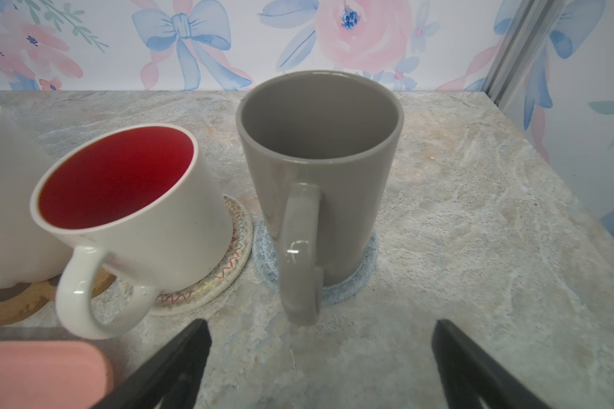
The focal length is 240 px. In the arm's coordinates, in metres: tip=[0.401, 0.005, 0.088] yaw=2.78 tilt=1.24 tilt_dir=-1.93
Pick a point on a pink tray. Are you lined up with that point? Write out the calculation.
Pink tray: pixel (53, 374)
Going straight down, the gripper lands at: (324, 375)
Error right in the image ≈ -0.170 m
Error up in the image ≈ -0.002 m
Image right, in the arm's axes = (cos(yaw), sin(yaw)) = (cos(2.78), sin(2.78)) = (-0.935, 0.354)
Image up, in the arm's axes = (-sin(yaw), cos(yaw)) = (-0.354, -0.935)
Move = error right * image right + error up * image up = -0.170 * (-0.935, 0.354) + (-0.002) * (-0.354, -0.935) = (0.160, -0.058) m
Goal = tip + move = (0.401, 0.005) + (0.160, -0.058) = (0.561, -0.053) m
Length of the move = sqrt(0.160^2 + (-0.058)^2) = 0.170 m
Lined up (within 0.02 m)? 0.170 >= 0.02, so no
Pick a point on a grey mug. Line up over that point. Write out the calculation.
Grey mug: pixel (319, 121)
Going straight down, the gripper lands at: (324, 375)
Error right in the image ≈ -0.004 m
Error up in the image ≈ 0.113 m
Image right, in the arm's axes = (cos(yaw), sin(yaw)) = (cos(2.78), sin(2.78)) = (-0.935, 0.354)
Image up, in the arm's axes = (-sin(yaw), cos(yaw)) = (-0.354, -0.935)
Move = error right * image right + error up * image up = -0.004 * (-0.935, 0.354) + 0.113 * (-0.354, -0.935) = (-0.036, -0.107) m
Goal = tip + move = (0.401, 0.005) + (-0.036, -0.107) = (0.365, -0.102) m
Length of the move = sqrt((-0.036)^2 + (-0.107)^2) = 0.113 m
Lined up before moving (within 0.02 m)? 0.113 >= 0.02, so no
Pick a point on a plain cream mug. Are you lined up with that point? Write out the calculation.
Plain cream mug: pixel (125, 181)
Going straight down, the gripper lands at: (324, 375)
Error right in the image ≈ -0.146 m
Error up in the image ≈ 0.099 m
Image right, in the arm's axes = (cos(yaw), sin(yaw)) = (cos(2.78), sin(2.78)) = (-0.935, 0.354)
Image up, in the arm's axes = (-sin(yaw), cos(yaw)) = (-0.354, -0.935)
Move = error right * image right + error up * image up = -0.146 * (-0.935, 0.354) + 0.099 * (-0.354, -0.935) = (0.101, -0.144) m
Goal = tip + move = (0.401, 0.005) + (0.101, -0.144) = (0.502, -0.139) m
Length of the move = sqrt(0.101^2 + (-0.144)^2) = 0.176 m
Lined up (within 0.02 m)? 0.176 >= 0.02, so no
